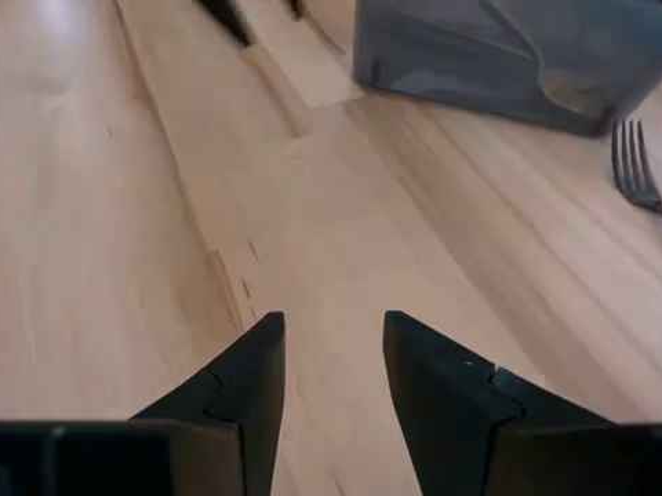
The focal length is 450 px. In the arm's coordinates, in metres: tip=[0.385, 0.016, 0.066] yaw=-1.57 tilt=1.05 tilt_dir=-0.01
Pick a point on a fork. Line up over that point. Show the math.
Fork: at (630, 170)
Where the gripper would land: (324, 428)
Gap right in the image ≈ 0.187 m
Gap up in the image ≈ 0.150 m
Image right, in the arm's axes = (cos(yaw), sin(yaw)) = (cos(-1.57), sin(-1.57)) = (0.001, -1.000)
Image up, in the arm's axes = (-sin(yaw), cos(yaw)) = (1.000, 0.001)
Move = gap right × image right + gap up × image up = 0.187 × (0.001, -1.000) + 0.150 × (1.000, 0.001) = (0.150, -0.187) m
Target = tip + move = (0.385, 0.016) + (0.150, -0.187) = (0.535, -0.171) m
Length of the move = √(0.150² + (-0.187)²) = 0.240 m
Lined up before moving (within 0.02 m)? 0.240 ≥ 0.02, so no
